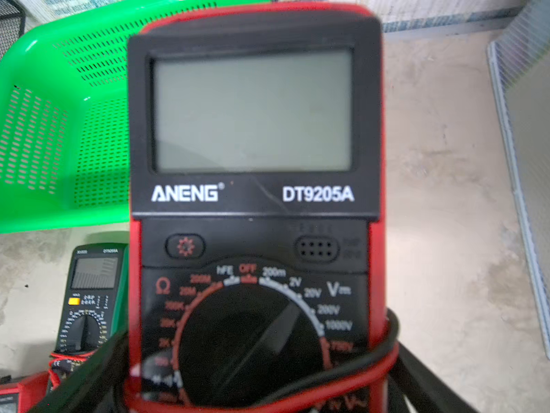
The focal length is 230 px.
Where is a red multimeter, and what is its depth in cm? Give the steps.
Location: (241, 171)
Opposite edges: (131, 206), (384, 208)
Span in pixels = √((384 − 131)² + (208 − 206)²) = 253 px
Actual span ≈ 7.0 cm
Distance = focal length × actual span ÷ span in pixels = 230 × 7.0 ÷ 253 = 6.4 cm
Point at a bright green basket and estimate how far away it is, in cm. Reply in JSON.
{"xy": [48, 172], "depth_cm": 34.5}
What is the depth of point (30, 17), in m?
0.37
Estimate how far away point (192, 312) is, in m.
0.07
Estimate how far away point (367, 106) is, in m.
0.06
